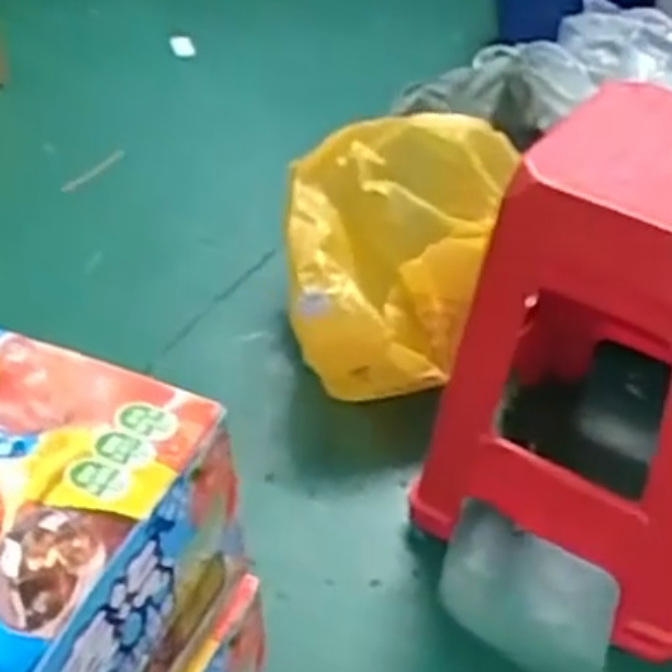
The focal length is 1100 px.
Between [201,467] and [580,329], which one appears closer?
[201,467]

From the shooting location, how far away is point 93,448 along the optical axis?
0.352 meters

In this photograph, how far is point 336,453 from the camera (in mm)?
1462

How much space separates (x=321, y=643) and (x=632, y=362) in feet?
1.885

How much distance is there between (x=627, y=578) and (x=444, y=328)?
40.8 cm

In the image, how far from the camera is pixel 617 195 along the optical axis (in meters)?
1.017

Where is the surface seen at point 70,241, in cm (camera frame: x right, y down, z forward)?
(-47.1, -16.9, 199.4)

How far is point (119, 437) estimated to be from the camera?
1.163 feet

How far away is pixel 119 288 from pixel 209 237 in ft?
0.744

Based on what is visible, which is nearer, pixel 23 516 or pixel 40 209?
pixel 23 516

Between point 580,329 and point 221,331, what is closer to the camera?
point 580,329

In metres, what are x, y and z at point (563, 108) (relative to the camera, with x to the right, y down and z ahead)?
(0.343, -0.343, 1.650)

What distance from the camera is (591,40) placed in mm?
1778

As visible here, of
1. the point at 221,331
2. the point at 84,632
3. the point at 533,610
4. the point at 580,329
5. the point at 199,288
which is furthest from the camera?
the point at 199,288

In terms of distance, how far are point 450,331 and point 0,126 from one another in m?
0.971

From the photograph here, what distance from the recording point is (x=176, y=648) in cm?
37.6

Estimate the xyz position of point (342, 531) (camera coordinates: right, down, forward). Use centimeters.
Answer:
(0.8, 23.9, 134.1)

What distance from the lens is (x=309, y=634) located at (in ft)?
4.127

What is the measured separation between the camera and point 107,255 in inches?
78.03

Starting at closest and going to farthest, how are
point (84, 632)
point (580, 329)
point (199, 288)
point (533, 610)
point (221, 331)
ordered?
point (84, 632) < point (533, 610) < point (580, 329) < point (221, 331) < point (199, 288)

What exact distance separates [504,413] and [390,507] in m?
0.249

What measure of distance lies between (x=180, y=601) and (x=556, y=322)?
3.566 ft

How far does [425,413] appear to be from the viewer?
148.5 cm
